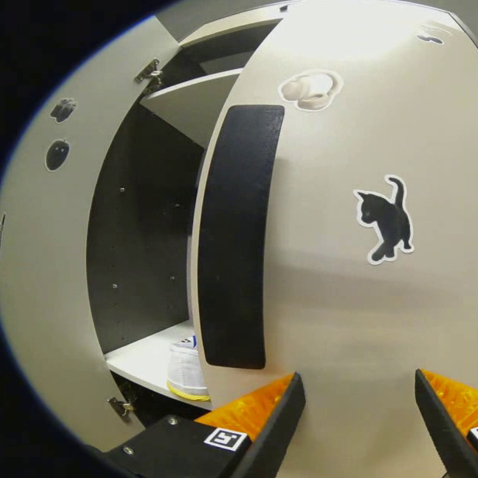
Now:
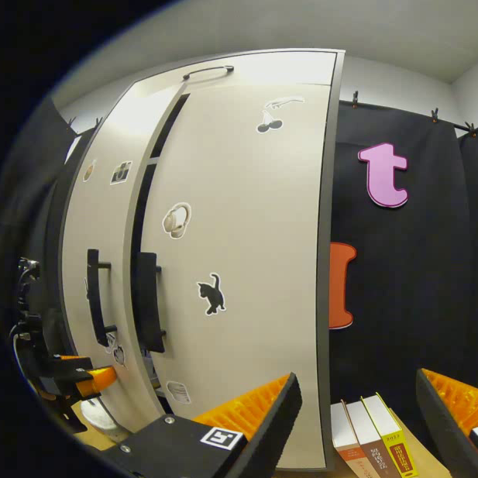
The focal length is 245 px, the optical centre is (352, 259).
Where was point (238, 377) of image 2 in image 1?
[408, 386]
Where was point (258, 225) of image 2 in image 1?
[462, 120]
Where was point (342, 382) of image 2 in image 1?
hidden
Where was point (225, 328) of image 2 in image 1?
[410, 287]
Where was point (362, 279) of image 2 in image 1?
hidden
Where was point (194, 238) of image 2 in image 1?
[354, 116]
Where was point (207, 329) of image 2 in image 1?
[368, 292]
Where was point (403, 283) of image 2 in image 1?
out of view
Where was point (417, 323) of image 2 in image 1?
out of view
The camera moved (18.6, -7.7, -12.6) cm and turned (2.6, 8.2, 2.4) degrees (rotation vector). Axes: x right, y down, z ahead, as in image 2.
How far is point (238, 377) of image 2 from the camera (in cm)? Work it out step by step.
In image 1: (408, 386)
Lens distortion: too large to triangulate
Depth by eye ≈ 28.2 cm
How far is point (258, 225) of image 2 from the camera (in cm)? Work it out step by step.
In image 1: (462, 120)
Lens distortion: too large to triangulate
Depth by eye ≈ 30.2 cm
